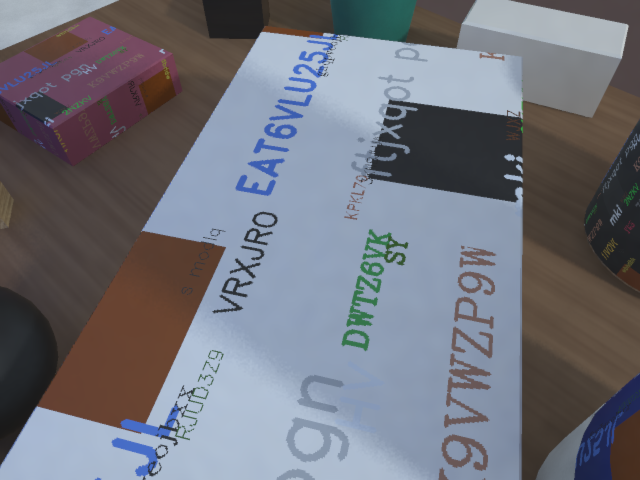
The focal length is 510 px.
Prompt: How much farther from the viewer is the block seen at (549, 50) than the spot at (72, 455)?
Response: 15.6 centimetres

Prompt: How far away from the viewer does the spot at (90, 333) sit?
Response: 14.0 centimetres

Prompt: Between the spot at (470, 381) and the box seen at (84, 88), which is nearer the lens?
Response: The spot at (470, 381)

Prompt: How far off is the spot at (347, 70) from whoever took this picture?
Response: 21.7 centimetres

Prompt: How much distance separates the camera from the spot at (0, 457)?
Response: 18.2 centimetres

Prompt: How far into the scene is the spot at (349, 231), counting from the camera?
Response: 16.2 centimetres

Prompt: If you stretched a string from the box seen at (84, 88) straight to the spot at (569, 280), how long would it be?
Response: 26.2 centimetres

